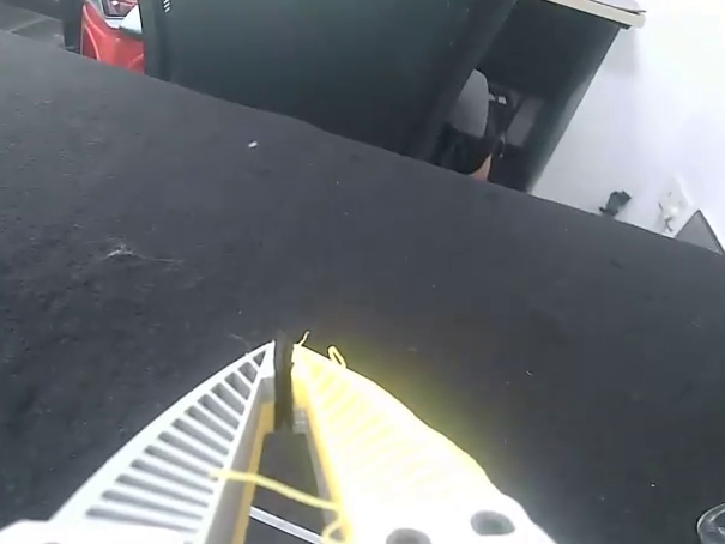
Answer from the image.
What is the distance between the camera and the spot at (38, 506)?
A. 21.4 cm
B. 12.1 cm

A

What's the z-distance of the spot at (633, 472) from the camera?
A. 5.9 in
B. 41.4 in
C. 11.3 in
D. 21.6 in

C

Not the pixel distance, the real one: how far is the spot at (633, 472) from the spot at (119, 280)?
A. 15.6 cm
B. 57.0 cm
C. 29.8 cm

C

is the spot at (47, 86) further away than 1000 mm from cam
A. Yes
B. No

B

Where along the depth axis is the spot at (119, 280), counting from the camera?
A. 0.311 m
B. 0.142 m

A

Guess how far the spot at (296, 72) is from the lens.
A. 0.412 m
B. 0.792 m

B

